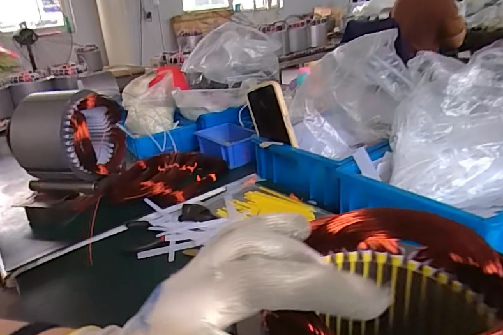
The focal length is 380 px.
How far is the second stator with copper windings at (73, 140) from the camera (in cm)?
66.1
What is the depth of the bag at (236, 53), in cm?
91.5
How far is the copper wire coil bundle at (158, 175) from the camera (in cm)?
69.9
